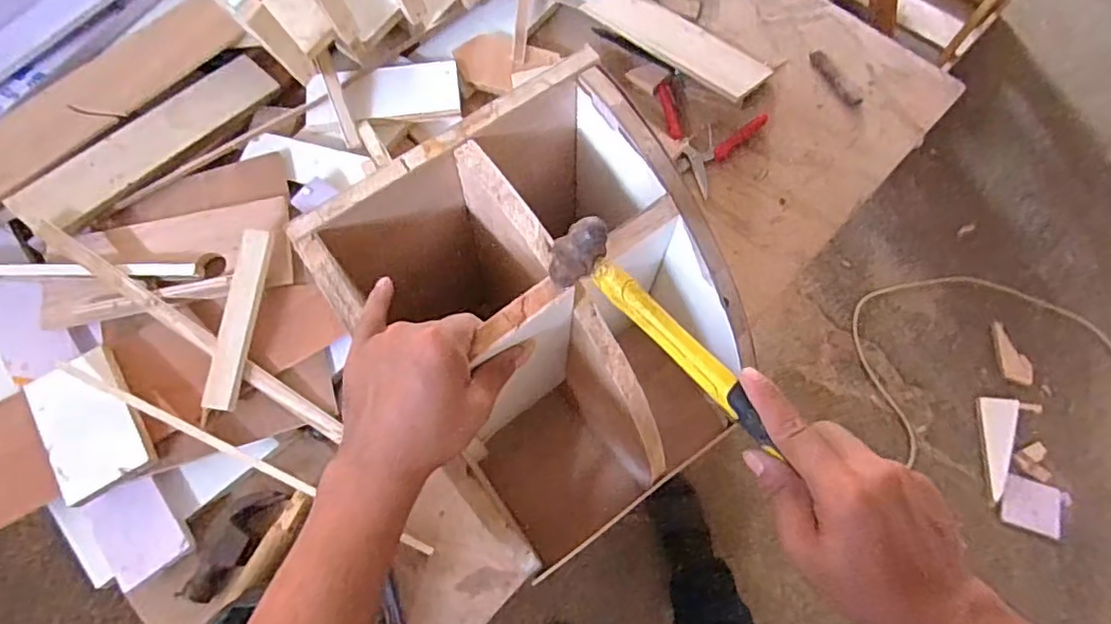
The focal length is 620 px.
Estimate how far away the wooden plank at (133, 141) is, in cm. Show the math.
Opposite edges: (24, 219), (262, 68)
Actual size: about 35.5 cm
Size in pixels = sqrt((262 - 24)^2 + (219 - 68)^2) = 282 px
Distance = focal length * actual size / size in pixels = 620 * 35.5 / 282 = 78.0 cm
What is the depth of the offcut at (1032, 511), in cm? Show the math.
Opposite edges: (1000, 500), (1061, 521)
Actual size: about 14.7 cm
Size in pixels = sqrt((1061 - 1000)^2 + (521 - 500)^2) = 65 px
Distance = focal length * actual size / size in pixels = 620 * 14.7 / 65 = 140.2 cm
